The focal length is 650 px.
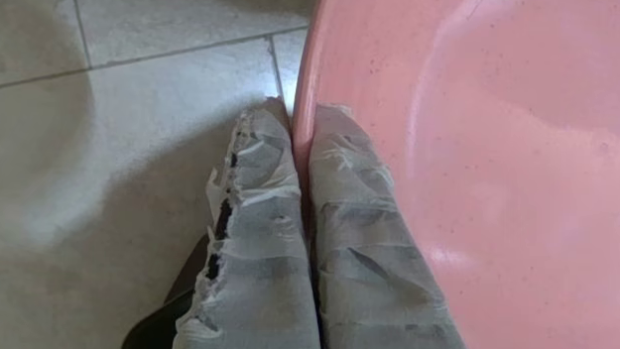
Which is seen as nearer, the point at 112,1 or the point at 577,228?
the point at 577,228

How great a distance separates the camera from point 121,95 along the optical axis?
0.62 metres

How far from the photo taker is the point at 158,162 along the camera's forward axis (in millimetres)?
639

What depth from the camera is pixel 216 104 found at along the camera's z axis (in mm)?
651

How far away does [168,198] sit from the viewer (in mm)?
647

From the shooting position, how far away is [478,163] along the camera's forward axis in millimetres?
169

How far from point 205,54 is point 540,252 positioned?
511mm

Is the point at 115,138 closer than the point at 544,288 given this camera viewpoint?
No

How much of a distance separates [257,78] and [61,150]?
0.684ft

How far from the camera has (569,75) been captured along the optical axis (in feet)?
0.57

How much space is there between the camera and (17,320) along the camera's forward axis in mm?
615

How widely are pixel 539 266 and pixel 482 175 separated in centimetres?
3.1

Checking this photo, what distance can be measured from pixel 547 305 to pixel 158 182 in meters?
0.51

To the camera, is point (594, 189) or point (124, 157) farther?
point (124, 157)

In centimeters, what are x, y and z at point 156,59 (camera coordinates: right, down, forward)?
(-15.3, -11.4, 62.6)

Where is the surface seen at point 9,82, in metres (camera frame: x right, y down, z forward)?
(-0.286, -0.087, 0.587)

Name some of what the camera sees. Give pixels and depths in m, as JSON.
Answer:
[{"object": "pink plate", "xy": [600, 137], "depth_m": 0.181}]

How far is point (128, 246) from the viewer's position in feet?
2.10
